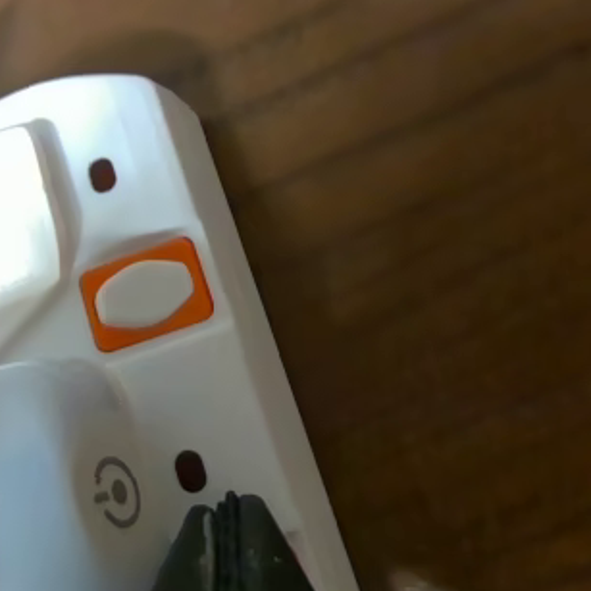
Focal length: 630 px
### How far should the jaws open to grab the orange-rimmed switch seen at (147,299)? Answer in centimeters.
Measured across, the orange-rimmed switch seen at (147,299) comes to 1.5 centimeters.

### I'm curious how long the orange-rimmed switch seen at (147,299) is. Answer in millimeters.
The estimate for the length of the orange-rimmed switch seen at (147,299) is 22 millimeters.

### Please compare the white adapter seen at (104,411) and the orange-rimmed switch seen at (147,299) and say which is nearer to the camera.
Of the white adapter seen at (104,411) and the orange-rimmed switch seen at (147,299), the lower depth value goes to the white adapter.

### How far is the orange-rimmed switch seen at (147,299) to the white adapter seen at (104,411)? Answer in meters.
The actual distance between the orange-rimmed switch seen at (147,299) and the white adapter seen at (104,411) is close to 0.027 meters.

